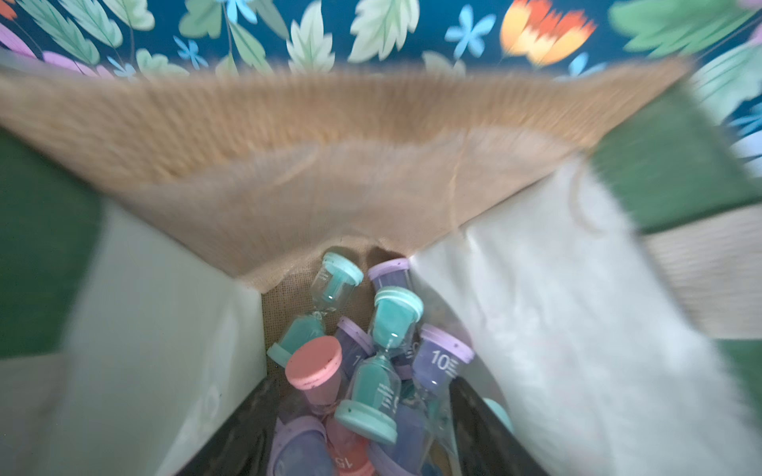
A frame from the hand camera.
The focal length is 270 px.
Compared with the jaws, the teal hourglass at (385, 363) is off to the right.
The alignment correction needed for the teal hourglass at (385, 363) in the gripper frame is 0.012 m right and 0.076 m down.
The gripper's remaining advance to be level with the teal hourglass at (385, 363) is 0.073 m.
